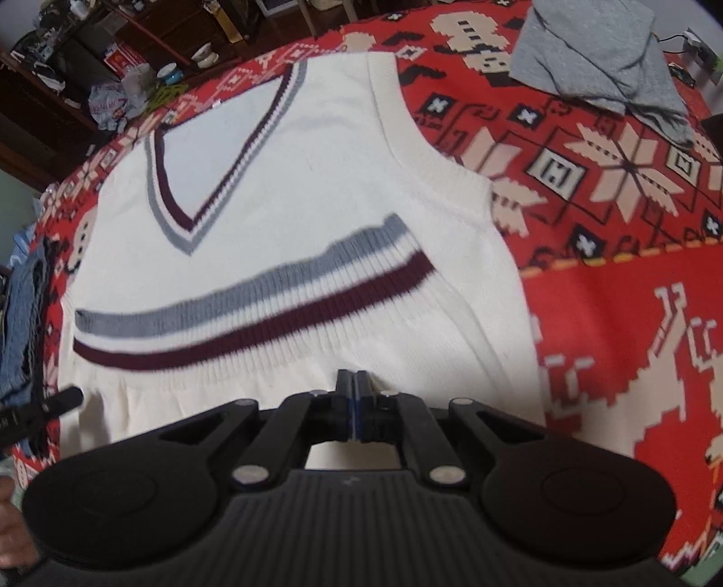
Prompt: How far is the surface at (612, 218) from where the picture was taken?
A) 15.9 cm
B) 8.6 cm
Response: A)

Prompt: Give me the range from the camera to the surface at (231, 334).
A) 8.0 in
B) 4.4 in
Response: A)

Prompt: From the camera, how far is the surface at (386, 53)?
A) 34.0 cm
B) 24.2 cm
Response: B)

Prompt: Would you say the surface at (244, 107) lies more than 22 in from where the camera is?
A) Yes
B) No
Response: B)

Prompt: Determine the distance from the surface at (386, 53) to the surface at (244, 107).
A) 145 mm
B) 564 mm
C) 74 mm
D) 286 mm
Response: A)

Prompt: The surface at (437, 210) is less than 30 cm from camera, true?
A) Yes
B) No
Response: A)

